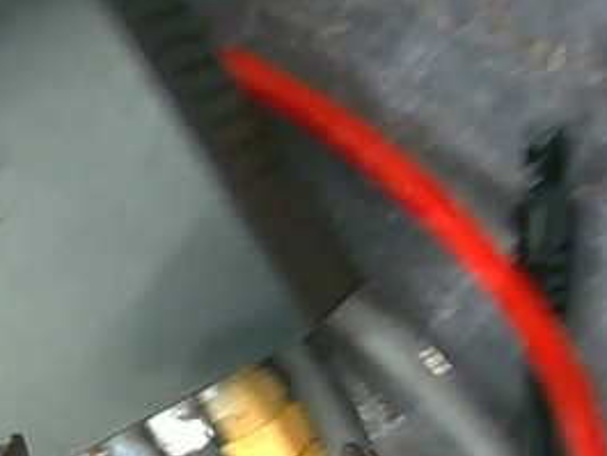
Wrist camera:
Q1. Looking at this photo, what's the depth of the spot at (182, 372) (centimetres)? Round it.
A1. I'd estimate 15 centimetres.

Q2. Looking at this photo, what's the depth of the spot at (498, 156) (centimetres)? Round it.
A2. I'd estimate 16 centimetres.

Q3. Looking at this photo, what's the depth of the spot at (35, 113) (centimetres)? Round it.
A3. I'd estimate 15 centimetres.

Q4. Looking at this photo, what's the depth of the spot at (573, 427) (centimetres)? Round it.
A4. I'd estimate 15 centimetres.

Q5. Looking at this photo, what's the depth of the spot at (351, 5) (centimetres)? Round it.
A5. I'd estimate 16 centimetres.

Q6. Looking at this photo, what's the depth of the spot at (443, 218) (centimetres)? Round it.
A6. I'd estimate 15 centimetres.

